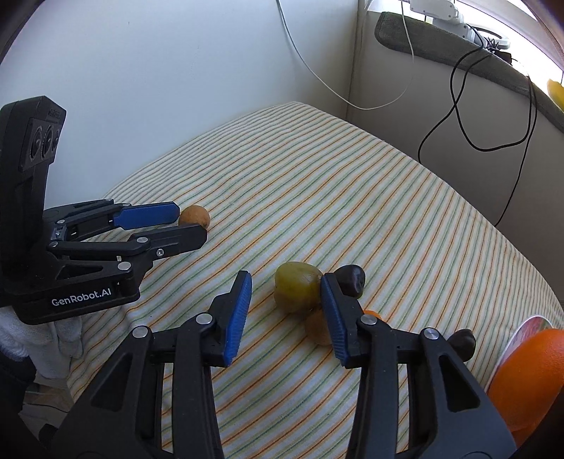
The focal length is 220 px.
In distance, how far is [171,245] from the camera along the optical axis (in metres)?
0.119

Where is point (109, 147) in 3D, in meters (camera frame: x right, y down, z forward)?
(-0.205, -0.089, 0.182)

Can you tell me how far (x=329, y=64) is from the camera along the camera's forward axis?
1.078 ft

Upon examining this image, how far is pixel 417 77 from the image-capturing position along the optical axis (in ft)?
0.902

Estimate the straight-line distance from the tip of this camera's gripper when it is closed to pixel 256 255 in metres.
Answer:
0.037

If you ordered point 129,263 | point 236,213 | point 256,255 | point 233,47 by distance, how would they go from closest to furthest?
point 129,263 < point 256,255 < point 236,213 < point 233,47

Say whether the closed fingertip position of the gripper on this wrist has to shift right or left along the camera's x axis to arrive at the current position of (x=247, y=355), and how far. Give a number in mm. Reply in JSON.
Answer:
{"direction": "left", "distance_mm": 23}

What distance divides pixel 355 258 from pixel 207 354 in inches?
4.90

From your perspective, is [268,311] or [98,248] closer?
[98,248]

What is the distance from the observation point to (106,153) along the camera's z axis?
18.4 centimetres

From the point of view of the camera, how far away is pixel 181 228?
128mm

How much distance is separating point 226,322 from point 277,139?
0.728ft

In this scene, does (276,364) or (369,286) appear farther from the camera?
(369,286)

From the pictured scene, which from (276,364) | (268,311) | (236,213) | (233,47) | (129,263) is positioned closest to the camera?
(129,263)

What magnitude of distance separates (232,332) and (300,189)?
0.147 m

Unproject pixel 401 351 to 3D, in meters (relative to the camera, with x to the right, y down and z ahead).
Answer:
(0.042, 0.046, 0.059)

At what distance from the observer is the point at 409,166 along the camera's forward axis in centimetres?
21.7

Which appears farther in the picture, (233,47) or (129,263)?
(233,47)

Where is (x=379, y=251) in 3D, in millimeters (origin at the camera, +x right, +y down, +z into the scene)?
(75, 22, 156)

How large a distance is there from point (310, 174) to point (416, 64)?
0.329 meters

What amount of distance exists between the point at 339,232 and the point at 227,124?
221mm

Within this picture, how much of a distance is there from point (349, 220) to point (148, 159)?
251 millimetres

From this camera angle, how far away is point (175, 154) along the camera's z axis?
9.57 inches

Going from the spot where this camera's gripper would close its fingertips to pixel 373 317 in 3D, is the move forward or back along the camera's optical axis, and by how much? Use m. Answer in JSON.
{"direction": "back", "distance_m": 0.055}

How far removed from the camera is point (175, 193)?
0.650ft

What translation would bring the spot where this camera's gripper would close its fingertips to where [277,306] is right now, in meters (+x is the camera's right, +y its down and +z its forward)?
(-0.005, 0.017, 0.004)

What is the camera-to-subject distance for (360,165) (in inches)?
8.48
